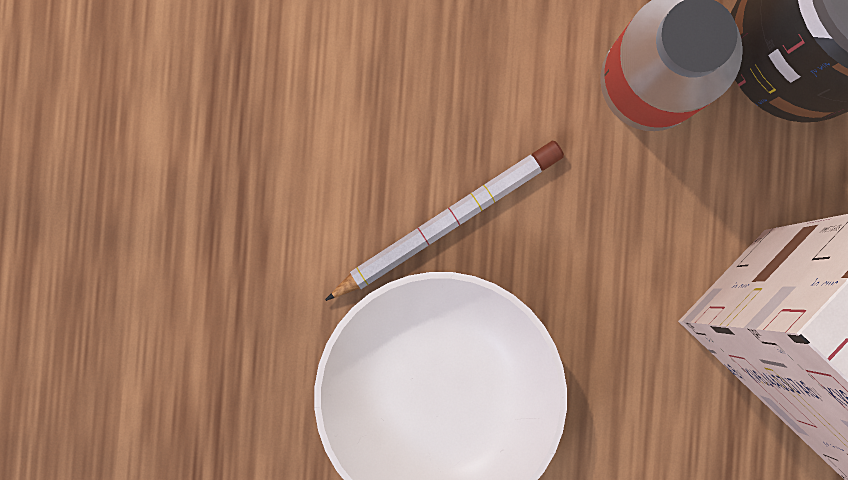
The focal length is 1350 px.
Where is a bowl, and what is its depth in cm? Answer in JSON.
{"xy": [440, 384], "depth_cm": 63.2}
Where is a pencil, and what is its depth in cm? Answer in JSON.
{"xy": [450, 219], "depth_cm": 63.0}
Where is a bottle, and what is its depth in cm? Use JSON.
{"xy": [671, 62], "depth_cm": 53.5}
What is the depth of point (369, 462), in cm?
62.2
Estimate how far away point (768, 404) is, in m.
0.626
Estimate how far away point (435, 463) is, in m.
0.630
